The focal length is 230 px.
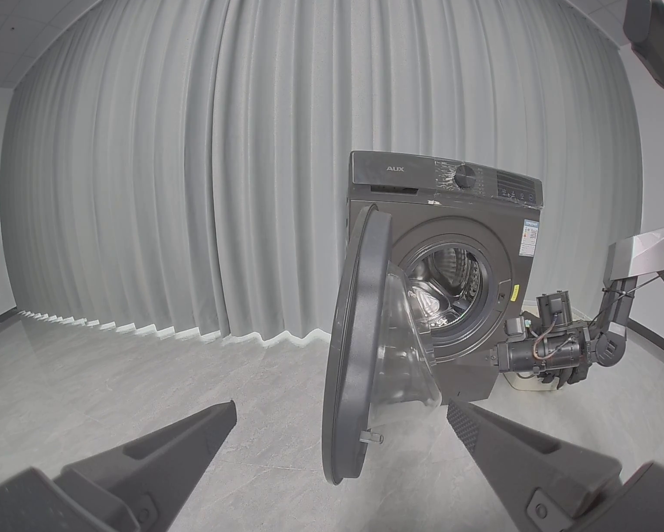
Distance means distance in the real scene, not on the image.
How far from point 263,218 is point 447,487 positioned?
50.31 inches

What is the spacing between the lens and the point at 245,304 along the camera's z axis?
120.3 cm

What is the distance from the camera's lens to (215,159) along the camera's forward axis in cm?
98.1

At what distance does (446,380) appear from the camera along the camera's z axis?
26.67 inches

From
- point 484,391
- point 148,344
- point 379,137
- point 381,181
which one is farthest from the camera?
point 148,344

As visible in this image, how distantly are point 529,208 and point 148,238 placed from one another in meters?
1.73

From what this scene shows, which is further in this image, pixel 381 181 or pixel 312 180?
pixel 312 180

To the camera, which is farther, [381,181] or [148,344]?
[148,344]

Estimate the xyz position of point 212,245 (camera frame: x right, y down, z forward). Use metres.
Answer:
(-0.602, -0.111, 1.065)

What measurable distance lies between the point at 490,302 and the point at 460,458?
1.685ft

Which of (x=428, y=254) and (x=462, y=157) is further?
(x=462, y=157)

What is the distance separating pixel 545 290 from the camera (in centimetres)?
113.1

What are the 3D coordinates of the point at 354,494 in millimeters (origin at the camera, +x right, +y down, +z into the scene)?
(60, 611, 425)

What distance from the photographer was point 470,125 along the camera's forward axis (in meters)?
1.00

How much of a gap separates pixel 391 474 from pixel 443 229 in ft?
2.37

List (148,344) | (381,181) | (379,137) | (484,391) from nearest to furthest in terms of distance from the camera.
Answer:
(381,181) < (484,391) < (379,137) < (148,344)

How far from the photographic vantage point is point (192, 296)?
1.13 meters

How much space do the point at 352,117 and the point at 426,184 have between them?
70.2cm

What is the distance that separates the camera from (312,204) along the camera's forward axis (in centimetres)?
108.2

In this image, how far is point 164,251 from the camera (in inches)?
42.95

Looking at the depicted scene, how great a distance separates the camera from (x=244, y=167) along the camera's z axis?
101.8cm

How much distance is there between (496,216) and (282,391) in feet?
3.24

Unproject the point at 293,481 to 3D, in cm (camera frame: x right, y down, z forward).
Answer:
(-11.3, 60.3, 46.1)
